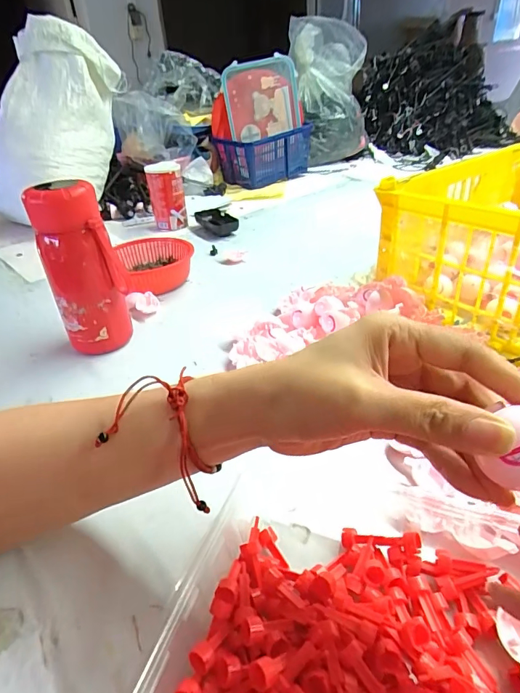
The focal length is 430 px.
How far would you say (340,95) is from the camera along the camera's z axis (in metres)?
1.149

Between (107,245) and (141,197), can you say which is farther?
(141,197)

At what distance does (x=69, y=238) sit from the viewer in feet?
1.399

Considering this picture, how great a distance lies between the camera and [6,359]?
0.495 metres

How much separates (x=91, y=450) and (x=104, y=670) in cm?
11.8

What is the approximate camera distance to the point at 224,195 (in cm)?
102.2

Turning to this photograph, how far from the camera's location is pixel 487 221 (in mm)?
395

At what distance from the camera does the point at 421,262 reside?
0.471m

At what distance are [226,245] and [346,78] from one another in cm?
75.4

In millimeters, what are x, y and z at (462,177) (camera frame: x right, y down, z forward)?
(255, -213, 547)

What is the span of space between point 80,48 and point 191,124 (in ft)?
0.968

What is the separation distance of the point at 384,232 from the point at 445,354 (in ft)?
1.073

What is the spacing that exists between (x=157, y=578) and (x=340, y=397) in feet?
0.587

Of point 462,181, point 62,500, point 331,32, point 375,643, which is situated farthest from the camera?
point 331,32

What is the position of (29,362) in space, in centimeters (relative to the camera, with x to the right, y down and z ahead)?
(-26.3, 1.9, 49.4)

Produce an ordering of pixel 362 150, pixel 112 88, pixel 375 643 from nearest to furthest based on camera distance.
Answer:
pixel 375 643 < pixel 112 88 < pixel 362 150

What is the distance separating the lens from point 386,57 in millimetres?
1202

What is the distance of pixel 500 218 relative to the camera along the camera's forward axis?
0.383m

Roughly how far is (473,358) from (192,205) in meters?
0.966

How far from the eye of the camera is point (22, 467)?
240mm

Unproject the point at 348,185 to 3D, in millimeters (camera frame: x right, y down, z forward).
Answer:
(219, -396, 1067)

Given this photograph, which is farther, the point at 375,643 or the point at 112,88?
the point at 112,88
